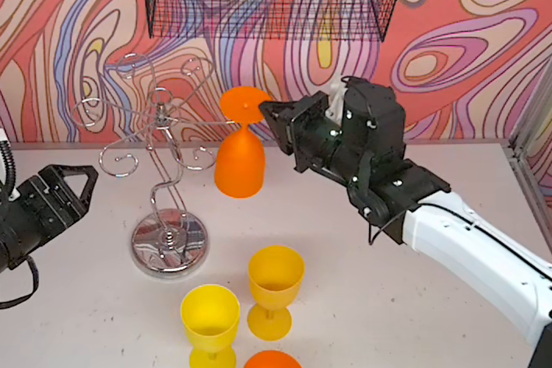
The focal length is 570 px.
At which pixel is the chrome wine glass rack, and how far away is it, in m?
(167, 243), 1.050 m
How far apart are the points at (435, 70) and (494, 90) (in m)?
0.14
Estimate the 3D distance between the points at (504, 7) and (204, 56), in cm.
56.4
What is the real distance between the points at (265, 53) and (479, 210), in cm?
52.8
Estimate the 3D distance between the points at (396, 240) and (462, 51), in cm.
65.1
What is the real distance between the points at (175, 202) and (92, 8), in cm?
39.6
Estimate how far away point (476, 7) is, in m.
1.05
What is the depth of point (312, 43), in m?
1.11
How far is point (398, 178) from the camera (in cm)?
64.4
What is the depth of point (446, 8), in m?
1.06
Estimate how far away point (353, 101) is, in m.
0.63
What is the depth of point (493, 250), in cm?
54.9
